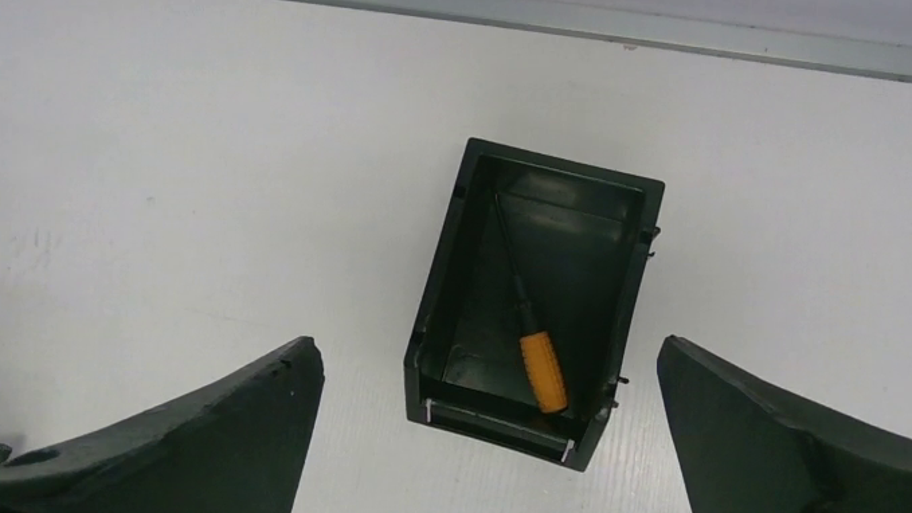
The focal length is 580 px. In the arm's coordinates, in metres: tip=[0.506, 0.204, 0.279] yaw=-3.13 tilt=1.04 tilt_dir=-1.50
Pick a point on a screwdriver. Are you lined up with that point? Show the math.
Screwdriver: pixel (543, 367)
Spot straight below the gripper: (528, 357)
Offset right in the picture ≈ 0.010 m
Offset up in the picture ≈ -0.007 m
Picture right, in the arm's axes = (cos(yaw), sin(yaw)) = (cos(-3.13), sin(-3.13)) = (-1.000, -0.012)
Picture up, in the arm's axes = (-sin(yaw), cos(yaw)) = (0.012, -1.000)
Move = offset right · picture right + offset up · picture up = 0.010 · (-1.000, -0.012) + (-0.007) · (0.012, -1.000) = (-0.010, 0.007) m
Target = tip + move = (0.506, 0.204) + (-0.010, 0.007) = (0.496, 0.211) m
Distance to move = √((-0.010)² + 0.007²) = 0.012 m
Lined up (within 0.02 m)? 0.012 < 0.02, so yes
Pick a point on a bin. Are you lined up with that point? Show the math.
Bin: pixel (441, 289)
Spot straight below the gripper: (528, 357)
Offset right in the picture ≈ -0.048 m
Offset up in the picture ≈ 0.039 m
Picture right, in the arm's axes = (cos(yaw), sin(yaw)) = (cos(-3.13), sin(-3.13)) = (-1.000, -0.012)
Picture up, in the arm's axes = (-sin(yaw), cos(yaw)) = (0.012, -1.000)
Move = offset right · picture right + offset up · picture up = -0.048 · (-1.000, -0.012) + 0.039 · (0.012, -1.000) = (0.048, -0.038) m
Target = tip + move = (0.506, 0.204) + (0.048, -0.038) = (0.554, 0.166) m
Distance to move = √(0.048² + (-0.038)²) = 0.061 m
Lined up (within 0.02 m)? 0.061 ≥ 0.02, so no
